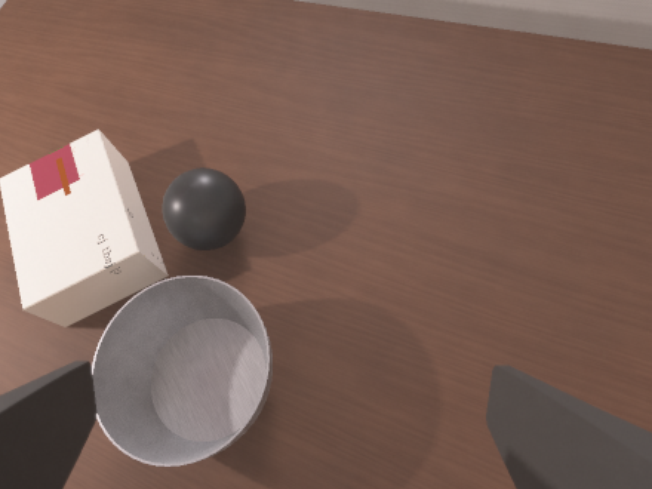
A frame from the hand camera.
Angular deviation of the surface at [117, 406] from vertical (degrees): 13
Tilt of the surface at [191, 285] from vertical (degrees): 9
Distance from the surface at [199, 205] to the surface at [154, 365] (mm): 131
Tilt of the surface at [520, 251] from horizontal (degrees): 0
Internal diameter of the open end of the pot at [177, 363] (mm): 121
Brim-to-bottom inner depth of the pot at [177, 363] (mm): 55
